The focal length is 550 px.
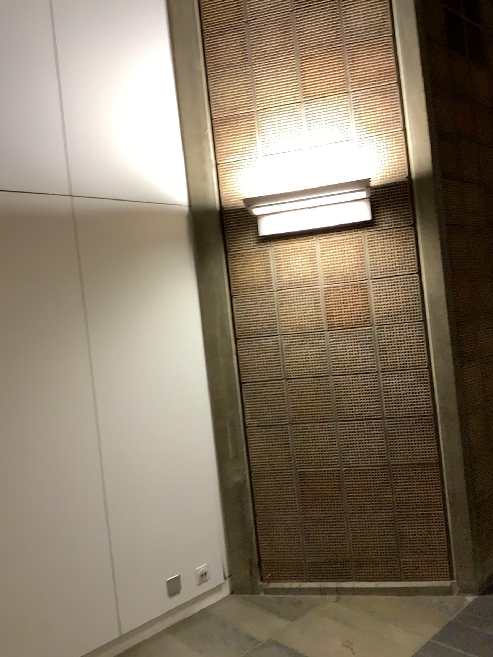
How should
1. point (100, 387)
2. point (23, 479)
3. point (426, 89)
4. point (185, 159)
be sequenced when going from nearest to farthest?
1. point (23, 479)
2. point (100, 387)
3. point (426, 89)
4. point (185, 159)

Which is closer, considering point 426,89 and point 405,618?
point 405,618

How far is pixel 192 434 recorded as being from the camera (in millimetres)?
3041

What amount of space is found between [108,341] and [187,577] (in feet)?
4.43

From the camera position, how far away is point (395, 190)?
2910mm

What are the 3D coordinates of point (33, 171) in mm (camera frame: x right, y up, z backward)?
(-978, 689, -2527)

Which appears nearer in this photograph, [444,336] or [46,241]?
[46,241]

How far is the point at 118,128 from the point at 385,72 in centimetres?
144

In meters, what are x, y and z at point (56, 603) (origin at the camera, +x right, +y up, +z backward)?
(-0.85, -1.27, -2.46)

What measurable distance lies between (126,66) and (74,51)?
29 centimetres

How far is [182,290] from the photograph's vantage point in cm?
305

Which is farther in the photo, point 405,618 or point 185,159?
point 185,159

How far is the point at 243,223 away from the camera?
10.2 ft

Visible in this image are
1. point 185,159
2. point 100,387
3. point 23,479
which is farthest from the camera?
point 185,159

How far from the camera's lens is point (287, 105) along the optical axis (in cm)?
302

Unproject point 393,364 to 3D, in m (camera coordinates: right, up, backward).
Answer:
(0.79, -0.23, -2.94)

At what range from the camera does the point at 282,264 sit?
10.0ft

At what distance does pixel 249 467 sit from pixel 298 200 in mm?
1515

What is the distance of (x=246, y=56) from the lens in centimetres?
306

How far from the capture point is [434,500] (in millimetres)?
2914

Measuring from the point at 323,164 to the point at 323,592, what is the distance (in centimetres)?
234

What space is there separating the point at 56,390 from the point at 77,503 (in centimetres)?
54

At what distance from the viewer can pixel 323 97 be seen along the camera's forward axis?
9.75ft
